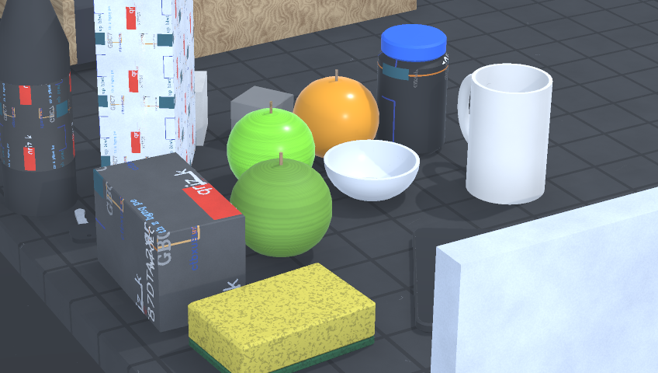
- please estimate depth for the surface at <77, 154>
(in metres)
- 1.52 m
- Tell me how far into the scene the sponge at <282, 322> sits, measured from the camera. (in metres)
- 1.20 m
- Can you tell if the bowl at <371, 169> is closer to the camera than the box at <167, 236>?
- no
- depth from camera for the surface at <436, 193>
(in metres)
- 1.46 m
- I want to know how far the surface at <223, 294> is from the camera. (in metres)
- 1.23 m
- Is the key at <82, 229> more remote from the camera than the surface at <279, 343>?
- yes
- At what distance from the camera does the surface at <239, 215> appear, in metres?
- 1.24 m
